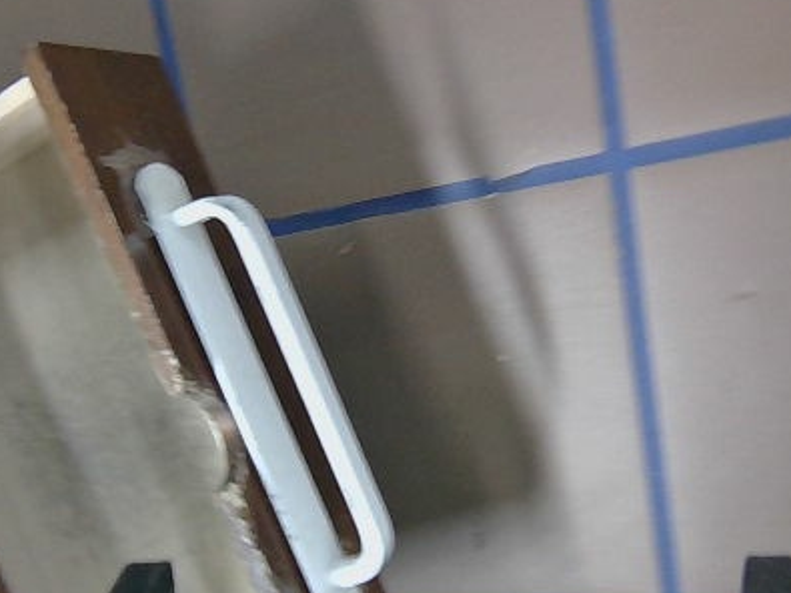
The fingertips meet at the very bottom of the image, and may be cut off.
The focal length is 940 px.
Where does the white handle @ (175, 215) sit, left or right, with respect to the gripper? Left
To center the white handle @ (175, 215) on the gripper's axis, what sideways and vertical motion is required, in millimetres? Left: 97 millimetres and up: 48 millimetres
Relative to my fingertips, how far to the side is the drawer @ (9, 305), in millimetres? Left: 196 millimetres
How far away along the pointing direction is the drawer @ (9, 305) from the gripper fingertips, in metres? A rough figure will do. 0.28 metres
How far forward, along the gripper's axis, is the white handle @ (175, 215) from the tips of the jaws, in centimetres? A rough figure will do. 21 centimetres
